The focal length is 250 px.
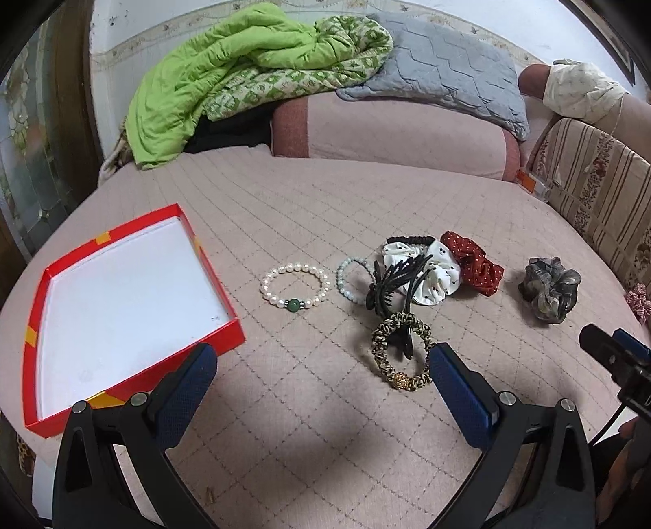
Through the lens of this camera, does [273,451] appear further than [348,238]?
No

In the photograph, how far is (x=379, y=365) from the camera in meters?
0.176

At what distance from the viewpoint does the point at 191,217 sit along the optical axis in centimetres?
34.8

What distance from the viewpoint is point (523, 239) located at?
357 millimetres

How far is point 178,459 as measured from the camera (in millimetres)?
118

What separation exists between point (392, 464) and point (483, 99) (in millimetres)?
876

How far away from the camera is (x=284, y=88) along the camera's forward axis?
51.2cm

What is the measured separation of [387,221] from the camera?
0.363m

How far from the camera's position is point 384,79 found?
49.3 centimetres

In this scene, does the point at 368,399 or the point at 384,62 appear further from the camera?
the point at 384,62

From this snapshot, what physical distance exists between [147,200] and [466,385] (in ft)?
1.811

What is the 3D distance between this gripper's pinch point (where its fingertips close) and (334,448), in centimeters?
8.5

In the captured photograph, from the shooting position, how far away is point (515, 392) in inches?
6.23

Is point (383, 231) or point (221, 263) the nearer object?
point (221, 263)

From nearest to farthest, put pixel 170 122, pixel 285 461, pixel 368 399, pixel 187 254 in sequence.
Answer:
pixel 285 461 → pixel 368 399 → pixel 187 254 → pixel 170 122

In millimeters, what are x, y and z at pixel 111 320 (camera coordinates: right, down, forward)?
(-220, 50, 186)

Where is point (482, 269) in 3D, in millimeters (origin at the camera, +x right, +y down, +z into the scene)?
(171, -2, 231)

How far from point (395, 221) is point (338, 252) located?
0.401ft

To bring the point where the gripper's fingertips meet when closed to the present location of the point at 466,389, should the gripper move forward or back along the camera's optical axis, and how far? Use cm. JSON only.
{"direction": "back", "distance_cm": 6.2}

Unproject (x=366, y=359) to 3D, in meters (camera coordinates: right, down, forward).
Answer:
(0.035, 0.072, 0.194)

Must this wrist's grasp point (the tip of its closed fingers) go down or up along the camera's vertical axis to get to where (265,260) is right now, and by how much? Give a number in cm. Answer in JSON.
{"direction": "up", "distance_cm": 4.9}

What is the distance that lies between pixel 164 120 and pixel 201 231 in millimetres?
446

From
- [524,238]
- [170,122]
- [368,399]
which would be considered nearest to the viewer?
[368,399]

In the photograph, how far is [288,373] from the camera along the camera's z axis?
0.597 ft

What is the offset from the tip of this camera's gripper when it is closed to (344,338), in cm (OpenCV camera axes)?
(1.8, 2.3, 7.9)

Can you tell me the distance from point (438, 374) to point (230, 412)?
5.65 inches

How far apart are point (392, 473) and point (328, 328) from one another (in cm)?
13.5
